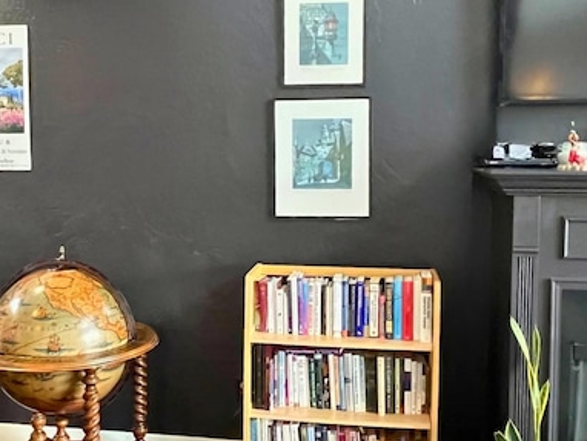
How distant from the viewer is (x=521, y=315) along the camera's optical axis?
2449 mm

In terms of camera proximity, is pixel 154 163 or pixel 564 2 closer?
pixel 564 2

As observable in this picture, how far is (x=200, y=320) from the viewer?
3257 mm

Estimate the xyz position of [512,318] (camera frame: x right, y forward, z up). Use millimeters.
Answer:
(702, 2434, -315)

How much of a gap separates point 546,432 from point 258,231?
4.48 feet

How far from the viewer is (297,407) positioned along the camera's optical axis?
288cm

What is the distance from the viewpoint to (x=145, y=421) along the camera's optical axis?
3.12 meters

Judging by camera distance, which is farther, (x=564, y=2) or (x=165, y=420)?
(x=165, y=420)

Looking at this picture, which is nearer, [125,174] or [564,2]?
[564,2]

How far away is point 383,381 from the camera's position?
2.81 metres

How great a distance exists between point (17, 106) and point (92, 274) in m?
0.88

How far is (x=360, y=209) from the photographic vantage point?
10.1 ft

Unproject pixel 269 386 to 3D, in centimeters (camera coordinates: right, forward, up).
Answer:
(-9, 288, -62)

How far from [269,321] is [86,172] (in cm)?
106

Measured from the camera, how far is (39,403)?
2854 mm

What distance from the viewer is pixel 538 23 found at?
2.77m

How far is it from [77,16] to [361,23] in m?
1.18

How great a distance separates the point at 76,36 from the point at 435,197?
1621mm

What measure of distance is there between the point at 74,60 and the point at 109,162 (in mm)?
442

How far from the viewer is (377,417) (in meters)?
2.80

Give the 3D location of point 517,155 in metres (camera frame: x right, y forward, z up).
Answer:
(0.79, 2.72, 0.23)
